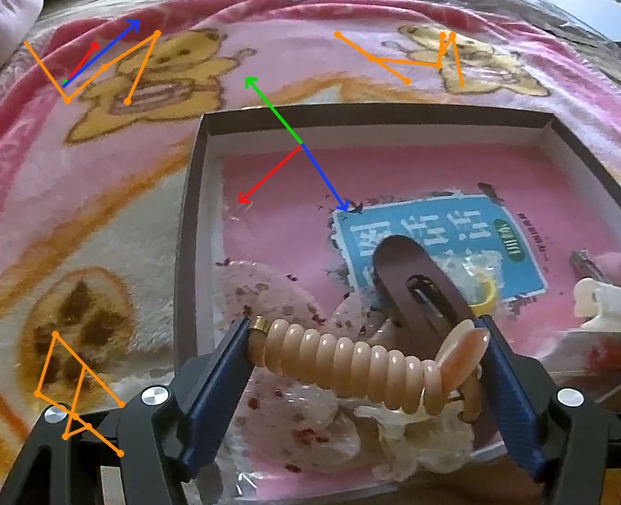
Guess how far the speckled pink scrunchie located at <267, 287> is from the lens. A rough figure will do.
approximately 15 centimeters
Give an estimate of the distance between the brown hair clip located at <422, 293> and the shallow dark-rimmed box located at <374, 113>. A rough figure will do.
approximately 15 centimeters
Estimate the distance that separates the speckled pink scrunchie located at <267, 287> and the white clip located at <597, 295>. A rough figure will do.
approximately 17 centimeters
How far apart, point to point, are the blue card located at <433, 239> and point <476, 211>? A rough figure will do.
approximately 4 centimeters
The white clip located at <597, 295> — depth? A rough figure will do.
approximately 15 centimeters
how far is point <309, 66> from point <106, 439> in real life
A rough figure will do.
approximately 37 centimeters
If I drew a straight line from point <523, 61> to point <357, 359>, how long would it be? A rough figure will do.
approximately 53 centimeters
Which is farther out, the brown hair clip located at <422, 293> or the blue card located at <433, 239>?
the blue card
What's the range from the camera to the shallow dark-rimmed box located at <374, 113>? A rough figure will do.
approximately 25 centimeters
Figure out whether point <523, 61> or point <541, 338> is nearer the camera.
point <541, 338>
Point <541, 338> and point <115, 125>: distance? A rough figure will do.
approximately 37 centimeters
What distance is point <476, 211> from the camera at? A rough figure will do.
approximately 23 centimeters
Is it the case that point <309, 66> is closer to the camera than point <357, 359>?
no
